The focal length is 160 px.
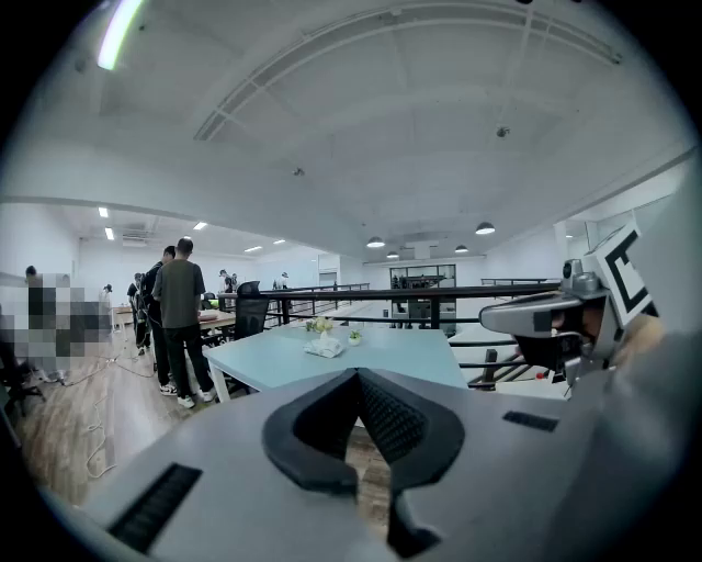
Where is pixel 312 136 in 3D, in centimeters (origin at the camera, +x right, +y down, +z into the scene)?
(-73.5, -255.0, 226.4)

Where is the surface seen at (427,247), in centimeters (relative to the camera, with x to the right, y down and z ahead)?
(297.3, -146.7, 635.5)

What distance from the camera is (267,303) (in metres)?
1.53

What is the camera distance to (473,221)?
189.17 inches

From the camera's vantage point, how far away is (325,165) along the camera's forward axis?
301.2 centimetres

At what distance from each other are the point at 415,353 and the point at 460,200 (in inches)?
197.77

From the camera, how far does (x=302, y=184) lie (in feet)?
11.70

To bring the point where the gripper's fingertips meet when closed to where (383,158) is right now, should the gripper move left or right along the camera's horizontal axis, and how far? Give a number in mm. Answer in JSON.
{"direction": "right", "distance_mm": 579}

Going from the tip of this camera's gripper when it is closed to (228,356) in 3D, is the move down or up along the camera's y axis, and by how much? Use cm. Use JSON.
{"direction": "down", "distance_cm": 31.8}

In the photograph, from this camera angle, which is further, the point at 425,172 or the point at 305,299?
the point at 425,172

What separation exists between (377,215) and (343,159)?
8.112 ft

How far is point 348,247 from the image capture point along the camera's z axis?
6017mm

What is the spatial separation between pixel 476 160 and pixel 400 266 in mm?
5167

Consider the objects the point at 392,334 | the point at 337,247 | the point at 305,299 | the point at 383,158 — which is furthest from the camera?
the point at 337,247

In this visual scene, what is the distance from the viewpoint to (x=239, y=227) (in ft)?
8.56

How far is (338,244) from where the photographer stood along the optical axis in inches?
212.98

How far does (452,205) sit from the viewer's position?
426.0cm

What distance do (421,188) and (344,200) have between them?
6.802 ft

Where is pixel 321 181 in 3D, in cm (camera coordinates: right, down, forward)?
(-76.8, -240.8, 351.0)

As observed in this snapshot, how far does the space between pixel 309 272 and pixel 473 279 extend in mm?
6615

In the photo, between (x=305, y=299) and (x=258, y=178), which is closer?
(x=305, y=299)

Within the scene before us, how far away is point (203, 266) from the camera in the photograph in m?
4.49

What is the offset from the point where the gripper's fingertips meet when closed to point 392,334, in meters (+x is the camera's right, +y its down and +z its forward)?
(0.231, 0.270, 0.898)

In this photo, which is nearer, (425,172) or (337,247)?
(425,172)

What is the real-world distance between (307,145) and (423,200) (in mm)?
3358

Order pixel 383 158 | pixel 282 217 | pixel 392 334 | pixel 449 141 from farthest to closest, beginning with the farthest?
pixel 282 217 > pixel 383 158 > pixel 449 141 > pixel 392 334

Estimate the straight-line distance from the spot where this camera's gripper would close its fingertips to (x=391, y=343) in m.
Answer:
0.83
